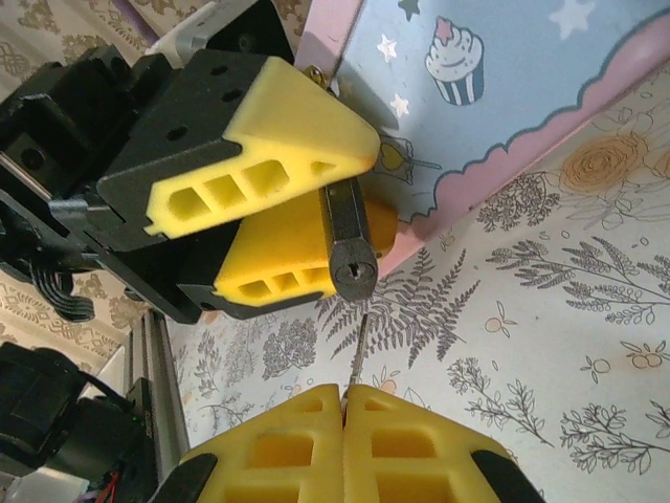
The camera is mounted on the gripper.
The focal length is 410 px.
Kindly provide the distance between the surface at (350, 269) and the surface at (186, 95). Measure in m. 0.067 m
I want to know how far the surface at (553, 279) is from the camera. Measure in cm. 19.3 cm
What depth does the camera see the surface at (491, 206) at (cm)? 25.3 cm
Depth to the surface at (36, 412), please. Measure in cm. 32.6 cm
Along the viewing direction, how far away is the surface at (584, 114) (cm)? 7.9 cm
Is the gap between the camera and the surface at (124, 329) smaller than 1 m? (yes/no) yes
